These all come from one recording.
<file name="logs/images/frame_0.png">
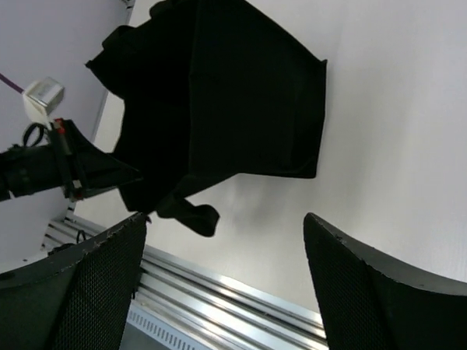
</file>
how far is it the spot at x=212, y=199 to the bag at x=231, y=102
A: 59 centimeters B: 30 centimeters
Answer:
B: 30 centimeters
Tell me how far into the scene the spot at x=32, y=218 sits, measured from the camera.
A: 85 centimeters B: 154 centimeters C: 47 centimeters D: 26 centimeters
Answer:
A: 85 centimeters
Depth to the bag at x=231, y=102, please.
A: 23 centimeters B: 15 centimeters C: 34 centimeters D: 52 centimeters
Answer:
C: 34 centimeters
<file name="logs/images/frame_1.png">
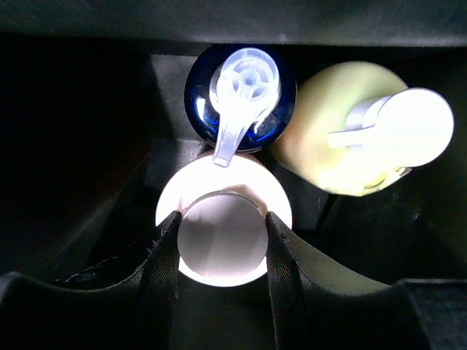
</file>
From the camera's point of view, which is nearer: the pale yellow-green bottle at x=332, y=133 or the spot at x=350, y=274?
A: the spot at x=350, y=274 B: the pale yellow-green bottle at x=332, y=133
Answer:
A: the spot at x=350, y=274
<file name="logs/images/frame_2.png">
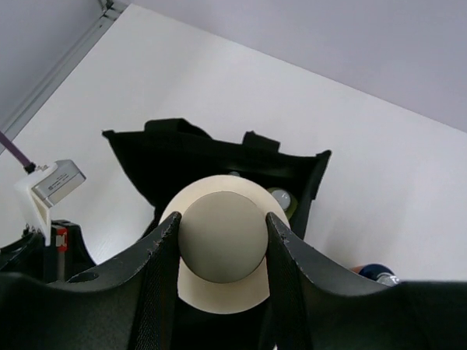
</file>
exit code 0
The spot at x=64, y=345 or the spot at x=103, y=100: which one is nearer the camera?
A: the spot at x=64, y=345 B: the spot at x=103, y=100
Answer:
A: the spot at x=64, y=345
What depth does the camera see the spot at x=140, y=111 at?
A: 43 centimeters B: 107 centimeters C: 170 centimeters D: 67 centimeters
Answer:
D: 67 centimeters
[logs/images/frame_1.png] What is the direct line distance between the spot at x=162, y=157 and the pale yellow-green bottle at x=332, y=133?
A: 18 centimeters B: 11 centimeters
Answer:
A: 18 centimeters
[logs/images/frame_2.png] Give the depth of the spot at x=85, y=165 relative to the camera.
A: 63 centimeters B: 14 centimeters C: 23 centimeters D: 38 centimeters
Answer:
A: 63 centimeters
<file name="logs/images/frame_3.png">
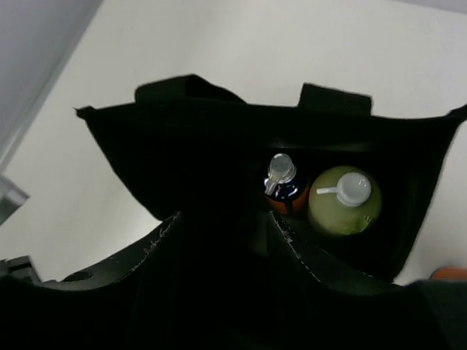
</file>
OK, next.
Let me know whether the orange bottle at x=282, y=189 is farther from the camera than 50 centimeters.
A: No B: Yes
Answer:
A: No
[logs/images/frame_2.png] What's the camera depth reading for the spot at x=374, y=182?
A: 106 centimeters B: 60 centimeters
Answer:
B: 60 centimeters
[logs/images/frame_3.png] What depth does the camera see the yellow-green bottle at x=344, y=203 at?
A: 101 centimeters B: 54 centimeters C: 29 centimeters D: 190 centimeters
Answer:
C: 29 centimeters
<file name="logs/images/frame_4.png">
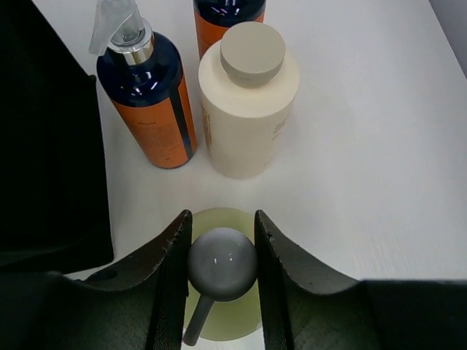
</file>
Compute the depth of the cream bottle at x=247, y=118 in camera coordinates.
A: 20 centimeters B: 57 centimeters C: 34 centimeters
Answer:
A: 20 centimeters
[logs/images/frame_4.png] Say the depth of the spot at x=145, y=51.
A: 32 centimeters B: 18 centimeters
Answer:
B: 18 centimeters
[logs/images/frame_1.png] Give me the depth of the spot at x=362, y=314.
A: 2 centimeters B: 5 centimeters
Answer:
B: 5 centimeters
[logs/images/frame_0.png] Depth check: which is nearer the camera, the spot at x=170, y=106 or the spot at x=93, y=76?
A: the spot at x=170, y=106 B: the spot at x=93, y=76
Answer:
A: the spot at x=170, y=106
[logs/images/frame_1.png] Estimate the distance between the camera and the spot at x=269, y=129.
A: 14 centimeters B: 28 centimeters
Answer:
A: 14 centimeters
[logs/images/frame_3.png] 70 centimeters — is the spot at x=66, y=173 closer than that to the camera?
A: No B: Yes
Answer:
B: Yes
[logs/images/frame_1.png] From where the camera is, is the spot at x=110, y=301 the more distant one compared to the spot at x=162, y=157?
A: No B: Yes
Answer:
A: No
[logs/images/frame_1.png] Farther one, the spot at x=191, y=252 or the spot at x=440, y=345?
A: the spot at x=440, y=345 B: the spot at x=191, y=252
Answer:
B: the spot at x=191, y=252
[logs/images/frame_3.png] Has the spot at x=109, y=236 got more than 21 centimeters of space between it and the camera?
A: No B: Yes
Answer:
B: Yes
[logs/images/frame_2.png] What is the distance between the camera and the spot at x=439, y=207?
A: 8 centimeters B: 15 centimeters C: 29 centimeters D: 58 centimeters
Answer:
D: 58 centimeters
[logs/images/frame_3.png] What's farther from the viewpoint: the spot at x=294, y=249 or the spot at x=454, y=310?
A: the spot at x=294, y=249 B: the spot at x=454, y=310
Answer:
A: the spot at x=294, y=249
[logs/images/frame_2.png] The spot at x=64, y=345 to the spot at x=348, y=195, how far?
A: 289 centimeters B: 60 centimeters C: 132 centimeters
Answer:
B: 60 centimeters
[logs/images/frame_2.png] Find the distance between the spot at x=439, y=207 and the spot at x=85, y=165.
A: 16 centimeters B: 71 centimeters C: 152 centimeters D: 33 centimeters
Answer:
B: 71 centimeters
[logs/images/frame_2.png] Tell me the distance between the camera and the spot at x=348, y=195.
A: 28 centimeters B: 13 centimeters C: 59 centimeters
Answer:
C: 59 centimeters
